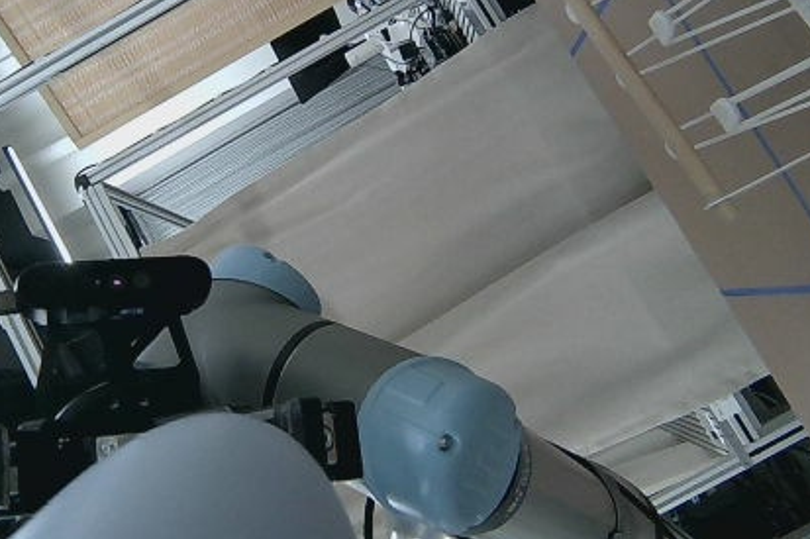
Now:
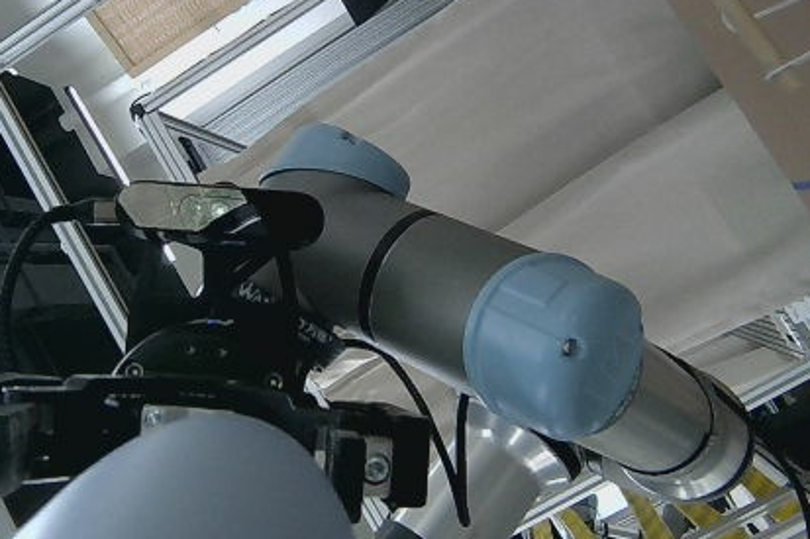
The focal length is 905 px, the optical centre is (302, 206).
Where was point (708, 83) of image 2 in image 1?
[641, 183]
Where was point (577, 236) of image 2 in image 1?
[513, 327]
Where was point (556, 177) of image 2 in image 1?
[493, 268]
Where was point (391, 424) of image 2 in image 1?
moved
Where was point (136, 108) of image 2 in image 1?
[80, 179]
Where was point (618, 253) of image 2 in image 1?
[552, 346]
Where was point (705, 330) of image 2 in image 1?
[633, 424]
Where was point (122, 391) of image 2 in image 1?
moved
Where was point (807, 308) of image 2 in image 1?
[730, 406]
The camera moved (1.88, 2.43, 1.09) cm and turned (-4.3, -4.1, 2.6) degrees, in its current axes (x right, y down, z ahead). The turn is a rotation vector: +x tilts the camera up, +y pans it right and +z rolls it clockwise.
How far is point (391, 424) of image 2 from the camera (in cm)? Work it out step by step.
In image 1: it moved, so can't triangulate
Depth by eye ≈ 30.4 cm
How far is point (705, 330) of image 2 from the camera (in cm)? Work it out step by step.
In image 1: (633, 424)
Lens distortion: small
With the camera's turn undone = (633, 424) rotated by (4.3, 4.1, -2.6) degrees = (711, 342)
Parallax in y = 342 - 330 = 12 px
Pixels from centre = 342 - 206 = 136 px
Depth = (focal length × move down - pixels from centre × move ahead) / parallax = (905 × 2.43 - 136 × 1.09) / 12 = (2199.15 - 148.24) / 12 = 2050.91 / 12 = 170.9 cm
